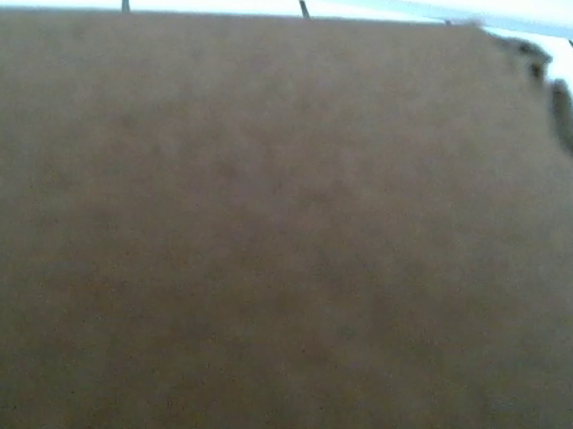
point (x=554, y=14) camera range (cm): 38.8
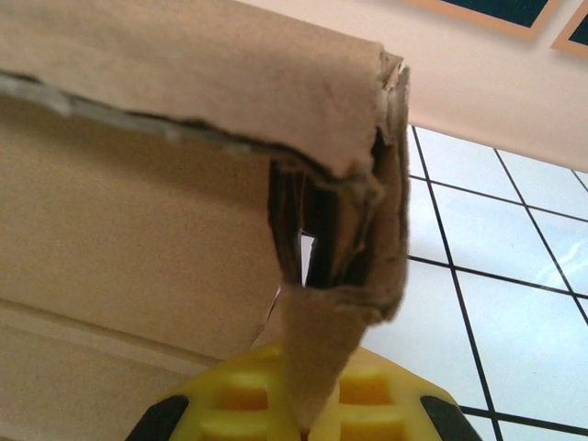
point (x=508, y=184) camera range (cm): 36.2
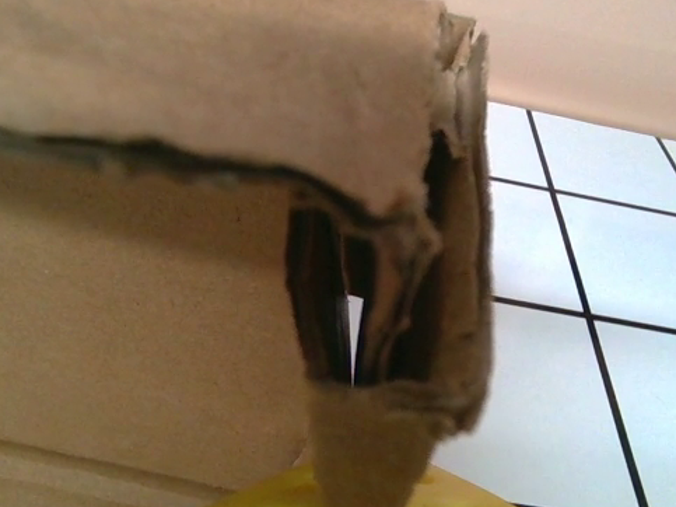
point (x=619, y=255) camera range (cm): 29.9
